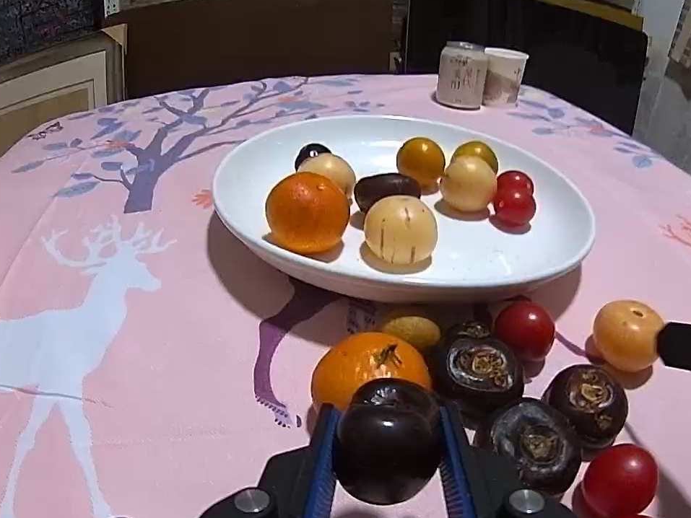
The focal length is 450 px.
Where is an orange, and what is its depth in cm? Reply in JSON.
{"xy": [367, 356], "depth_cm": 16.1}
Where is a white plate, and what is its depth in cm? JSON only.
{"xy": [479, 261], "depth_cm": 26.5}
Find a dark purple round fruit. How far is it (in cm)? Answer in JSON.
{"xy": [580, 392], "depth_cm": 17.6}
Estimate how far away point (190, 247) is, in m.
0.265
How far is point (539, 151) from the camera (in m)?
0.456
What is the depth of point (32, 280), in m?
0.220
